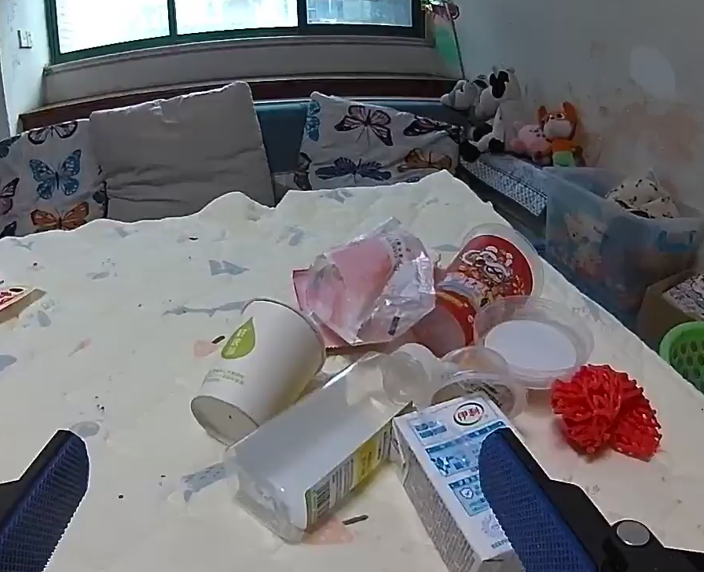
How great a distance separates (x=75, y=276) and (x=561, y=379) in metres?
0.525

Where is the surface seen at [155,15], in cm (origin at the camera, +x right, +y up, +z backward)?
(-98.8, 145.8, -212.5)

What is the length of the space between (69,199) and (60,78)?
1.039m

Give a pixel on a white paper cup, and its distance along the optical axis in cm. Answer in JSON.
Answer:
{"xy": [261, 364], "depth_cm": 29.1}

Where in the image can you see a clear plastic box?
(320, 462)

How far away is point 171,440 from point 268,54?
234.9cm

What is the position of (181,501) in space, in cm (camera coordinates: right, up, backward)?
(-9.8, -12.9, -25.5)

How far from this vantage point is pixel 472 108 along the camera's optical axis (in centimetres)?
183.5

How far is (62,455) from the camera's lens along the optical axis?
8.8 cm

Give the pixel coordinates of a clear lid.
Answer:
[531,350]

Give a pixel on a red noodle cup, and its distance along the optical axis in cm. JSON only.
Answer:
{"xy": [493, 270], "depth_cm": 39.4}

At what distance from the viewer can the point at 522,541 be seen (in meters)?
0.090

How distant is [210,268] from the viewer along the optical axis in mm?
533

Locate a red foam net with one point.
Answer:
(606,411)

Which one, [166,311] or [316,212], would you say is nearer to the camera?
[166,311]

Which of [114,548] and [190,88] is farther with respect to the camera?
[190,88]

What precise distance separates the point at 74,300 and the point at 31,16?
2.208m

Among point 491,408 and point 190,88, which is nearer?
point 491,408

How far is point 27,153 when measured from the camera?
1.413 metres

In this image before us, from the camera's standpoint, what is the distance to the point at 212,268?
0.533m

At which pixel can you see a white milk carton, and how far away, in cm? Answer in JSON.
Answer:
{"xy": [452, 485], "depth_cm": 23.0}

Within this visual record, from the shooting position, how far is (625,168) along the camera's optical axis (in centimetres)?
130.9

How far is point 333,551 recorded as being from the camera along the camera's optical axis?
233 millimetres
